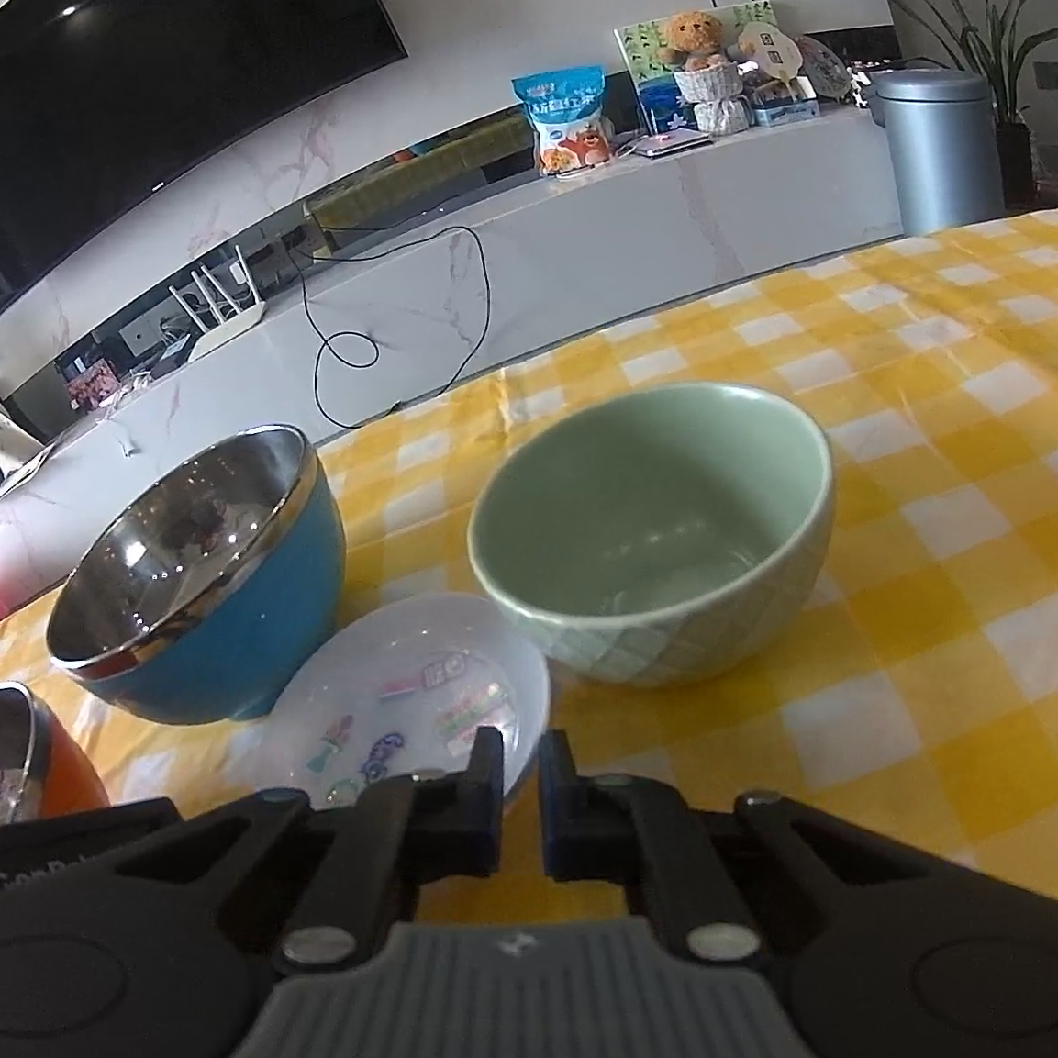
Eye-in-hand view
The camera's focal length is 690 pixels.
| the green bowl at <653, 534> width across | 4 inches |
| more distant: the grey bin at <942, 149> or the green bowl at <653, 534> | The grey bin |
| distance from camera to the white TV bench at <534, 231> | 48 inches |
